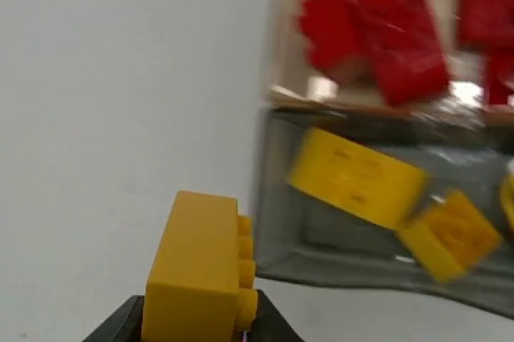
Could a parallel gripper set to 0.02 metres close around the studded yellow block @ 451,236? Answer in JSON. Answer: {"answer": false}
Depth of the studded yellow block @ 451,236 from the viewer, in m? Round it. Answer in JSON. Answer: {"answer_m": 0.25}
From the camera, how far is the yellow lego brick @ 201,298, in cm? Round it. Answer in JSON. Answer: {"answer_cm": 12}
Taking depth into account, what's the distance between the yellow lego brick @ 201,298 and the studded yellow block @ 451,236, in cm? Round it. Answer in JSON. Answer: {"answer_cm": 18}
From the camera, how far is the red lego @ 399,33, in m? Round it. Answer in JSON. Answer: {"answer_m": 0.24}
